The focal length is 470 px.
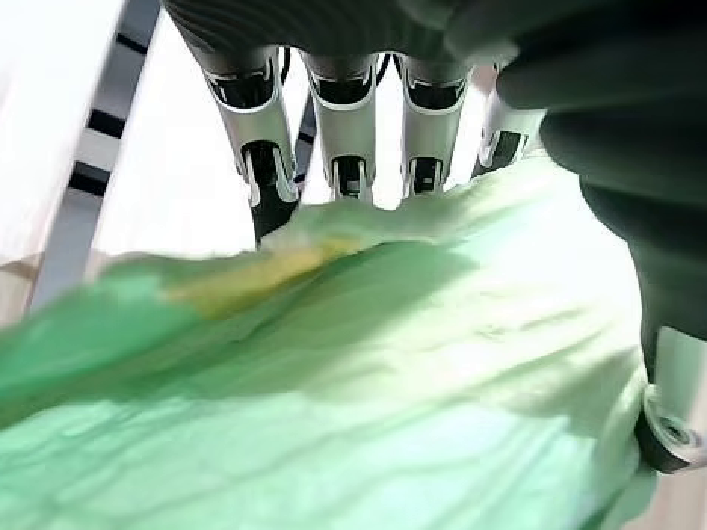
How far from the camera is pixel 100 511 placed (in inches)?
4.52

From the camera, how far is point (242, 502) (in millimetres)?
106

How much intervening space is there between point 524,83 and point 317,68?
0.236 feet

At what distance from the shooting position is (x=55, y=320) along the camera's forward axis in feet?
0.383

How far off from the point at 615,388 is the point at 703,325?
0.044 metres

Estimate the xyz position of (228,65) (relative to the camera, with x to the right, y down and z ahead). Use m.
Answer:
(-0.026, -0.042, 0.108)

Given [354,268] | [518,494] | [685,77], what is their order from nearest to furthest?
[685,77] → [518,494] → [354,268]

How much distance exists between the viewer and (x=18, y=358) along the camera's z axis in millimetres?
116

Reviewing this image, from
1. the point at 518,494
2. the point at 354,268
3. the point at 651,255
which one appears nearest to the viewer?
the point at 651,255

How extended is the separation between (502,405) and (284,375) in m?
0.055

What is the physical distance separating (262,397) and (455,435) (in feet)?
0.159

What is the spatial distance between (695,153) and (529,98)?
0.072 feet

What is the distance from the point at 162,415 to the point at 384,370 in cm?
5.7

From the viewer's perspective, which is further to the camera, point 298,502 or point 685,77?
point 298,502

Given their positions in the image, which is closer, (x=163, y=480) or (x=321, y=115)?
(x=163, y=480)

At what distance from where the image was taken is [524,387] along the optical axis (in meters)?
0.113

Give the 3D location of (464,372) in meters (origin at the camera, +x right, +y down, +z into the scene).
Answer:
(0.028, 0.027, 0.116)

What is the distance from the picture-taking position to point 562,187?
0.456 feet

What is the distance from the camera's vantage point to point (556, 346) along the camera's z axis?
11.8 centimetres

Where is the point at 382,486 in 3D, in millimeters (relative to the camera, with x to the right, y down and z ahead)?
(6, 48, 100)

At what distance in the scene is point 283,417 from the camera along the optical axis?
0.115 metres

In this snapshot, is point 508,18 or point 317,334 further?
point 317,334

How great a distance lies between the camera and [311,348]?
0.403 feet
